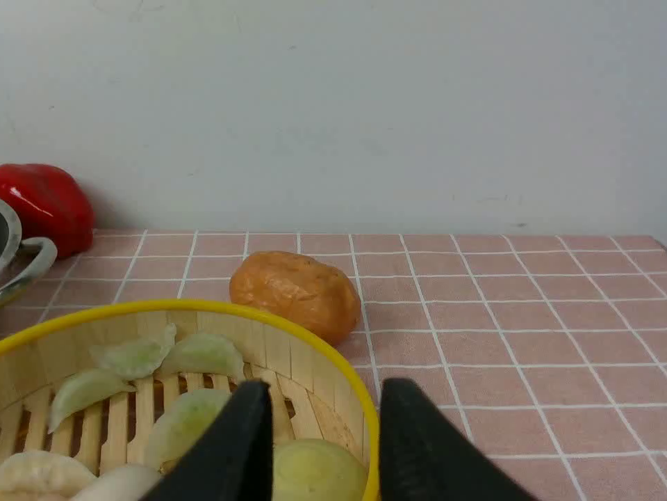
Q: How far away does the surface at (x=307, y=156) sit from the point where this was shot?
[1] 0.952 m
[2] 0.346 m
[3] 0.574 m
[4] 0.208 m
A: 3
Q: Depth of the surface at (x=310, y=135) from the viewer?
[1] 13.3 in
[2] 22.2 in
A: 2
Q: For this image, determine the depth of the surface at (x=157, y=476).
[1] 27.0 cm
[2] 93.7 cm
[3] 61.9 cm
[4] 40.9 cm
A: 1
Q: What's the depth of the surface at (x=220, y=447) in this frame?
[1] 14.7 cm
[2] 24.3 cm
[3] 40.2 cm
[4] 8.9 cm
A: 4
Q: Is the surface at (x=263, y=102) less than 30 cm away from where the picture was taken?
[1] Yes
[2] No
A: 2
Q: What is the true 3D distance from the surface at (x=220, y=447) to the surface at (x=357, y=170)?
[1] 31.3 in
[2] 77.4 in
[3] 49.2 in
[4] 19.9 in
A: 4
